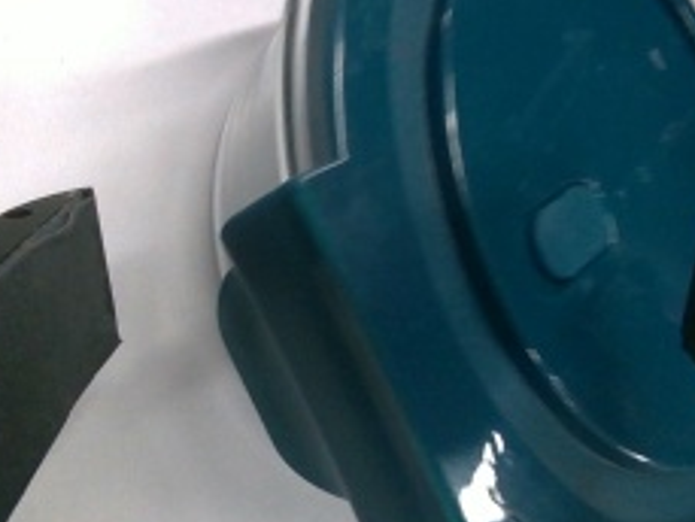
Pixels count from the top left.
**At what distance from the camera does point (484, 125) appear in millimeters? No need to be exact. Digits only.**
92

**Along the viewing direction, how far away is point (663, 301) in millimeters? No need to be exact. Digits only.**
112

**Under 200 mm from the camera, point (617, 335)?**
Yes

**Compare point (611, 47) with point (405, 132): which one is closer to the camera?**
point (405, 132)

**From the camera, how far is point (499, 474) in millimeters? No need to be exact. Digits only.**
84

